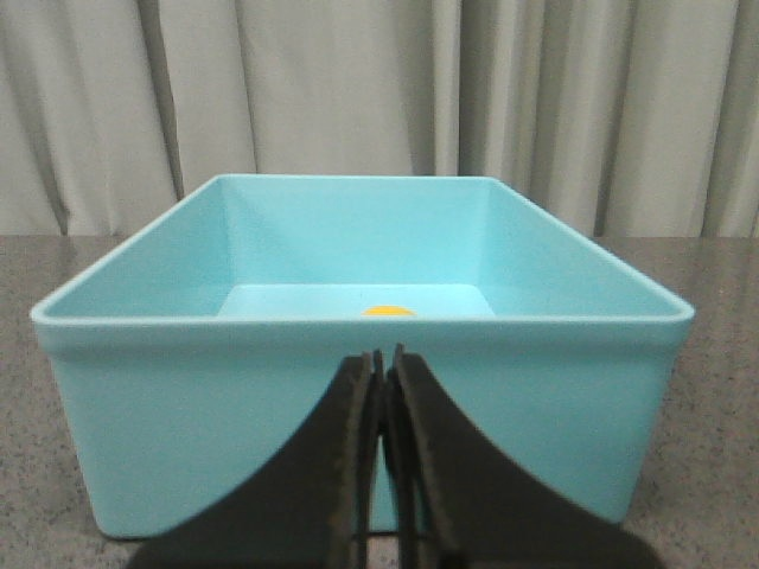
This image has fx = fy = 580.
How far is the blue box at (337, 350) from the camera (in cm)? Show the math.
Actual size: about 22.3 cm
Edges: (51, 360), (683, 338)
Size in pixels = sqrt((683 - 51)^2 + (360 - 338)^2) = 632 px
Depth = focal length * actual size / size in pixels = 580 * 22.3 / 632 = 20.5 cm
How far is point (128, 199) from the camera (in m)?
0.675
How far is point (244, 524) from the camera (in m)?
0.062
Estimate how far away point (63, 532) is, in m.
0.242
